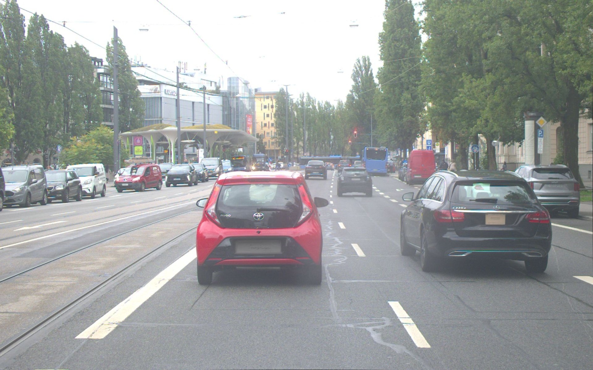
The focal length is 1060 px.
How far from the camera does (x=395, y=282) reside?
1412 centimetres

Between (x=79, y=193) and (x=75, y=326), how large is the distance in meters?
41.9

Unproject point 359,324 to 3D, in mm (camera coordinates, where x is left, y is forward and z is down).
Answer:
(-635, 10349, 1395)

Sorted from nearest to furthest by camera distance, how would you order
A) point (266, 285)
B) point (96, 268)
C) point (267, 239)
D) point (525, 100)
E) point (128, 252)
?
point (267, 239)
point (266, 285)
point (96, 268)
point (128, 252)
point (525, 100)

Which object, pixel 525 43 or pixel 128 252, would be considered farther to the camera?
pixel 525 43

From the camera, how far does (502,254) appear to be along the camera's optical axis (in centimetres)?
1373

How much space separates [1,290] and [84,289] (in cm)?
100

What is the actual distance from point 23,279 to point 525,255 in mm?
6714

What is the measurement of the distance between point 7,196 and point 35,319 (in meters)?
30.9

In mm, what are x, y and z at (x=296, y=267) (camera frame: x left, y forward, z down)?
(-29, 12786, 1038)

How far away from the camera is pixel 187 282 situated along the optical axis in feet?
45.3

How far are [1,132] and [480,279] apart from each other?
51280mm

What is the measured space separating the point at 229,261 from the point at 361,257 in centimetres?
539

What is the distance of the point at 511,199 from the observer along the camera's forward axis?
1381 cm

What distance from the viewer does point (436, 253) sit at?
1443 cm

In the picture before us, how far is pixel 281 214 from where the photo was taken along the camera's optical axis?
12.9 m

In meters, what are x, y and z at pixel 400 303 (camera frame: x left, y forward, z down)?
(-1.19, 11.90, 1.37)

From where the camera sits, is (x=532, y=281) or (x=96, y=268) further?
(x=96, y=268)

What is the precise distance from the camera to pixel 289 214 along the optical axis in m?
12.9

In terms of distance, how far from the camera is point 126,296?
40.6 feet

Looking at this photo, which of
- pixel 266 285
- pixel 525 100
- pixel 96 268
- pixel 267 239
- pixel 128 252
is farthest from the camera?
pixel 525 100

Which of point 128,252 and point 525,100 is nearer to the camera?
point 128,252

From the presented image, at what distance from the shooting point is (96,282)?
1399 centimetres
